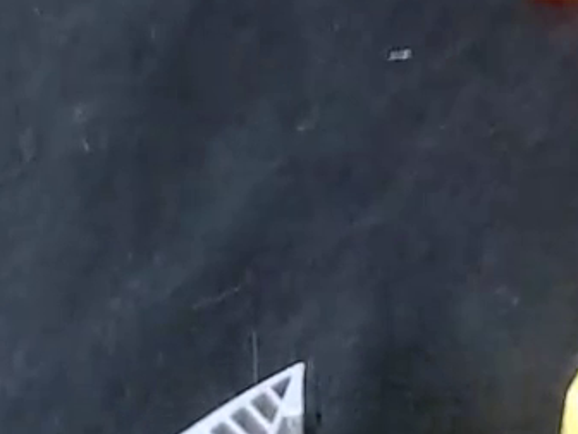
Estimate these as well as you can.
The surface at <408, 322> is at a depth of 144 mm.
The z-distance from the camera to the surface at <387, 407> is 141 mm.
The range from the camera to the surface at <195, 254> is 145 mm.
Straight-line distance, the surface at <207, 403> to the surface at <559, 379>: 66 mm.
